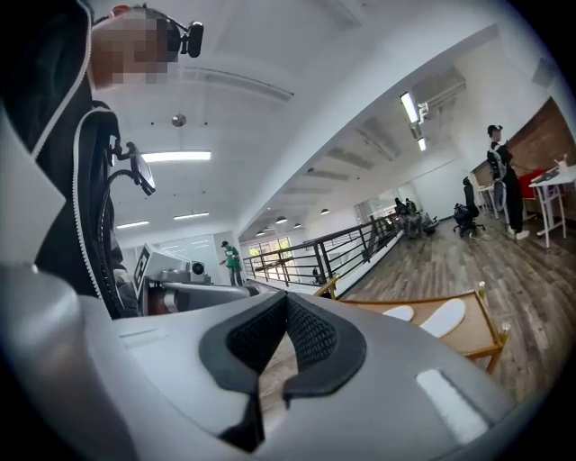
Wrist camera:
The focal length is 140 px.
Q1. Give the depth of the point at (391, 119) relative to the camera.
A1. 2.64m

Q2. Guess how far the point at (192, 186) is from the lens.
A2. 3.89m

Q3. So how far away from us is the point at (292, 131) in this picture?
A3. 2.14m

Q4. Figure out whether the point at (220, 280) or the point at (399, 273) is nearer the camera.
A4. The point at (399, 273)

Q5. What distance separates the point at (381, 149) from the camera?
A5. 4.15m

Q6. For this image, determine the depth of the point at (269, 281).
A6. 3.96m

